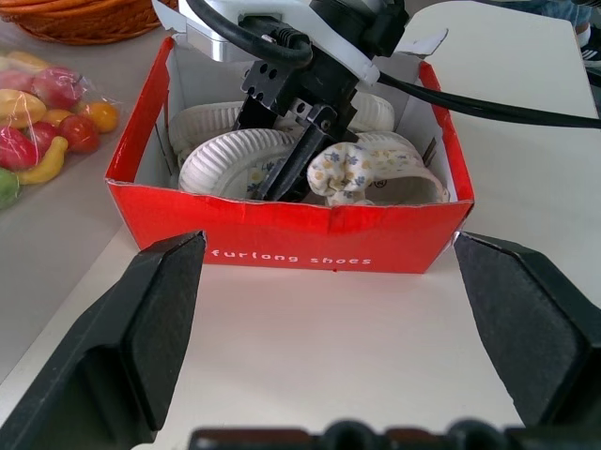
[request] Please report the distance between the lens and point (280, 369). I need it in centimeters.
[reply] It's about 21.3 cm away.
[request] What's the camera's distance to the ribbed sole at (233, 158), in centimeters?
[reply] Maybe 22.3 cm.
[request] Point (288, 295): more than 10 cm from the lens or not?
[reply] Yes.
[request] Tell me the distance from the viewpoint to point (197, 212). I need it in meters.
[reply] The depth is 0.197 m.
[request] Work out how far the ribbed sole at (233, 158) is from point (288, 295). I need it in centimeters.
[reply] About 9.3 cm.
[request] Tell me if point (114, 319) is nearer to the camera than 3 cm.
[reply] No.
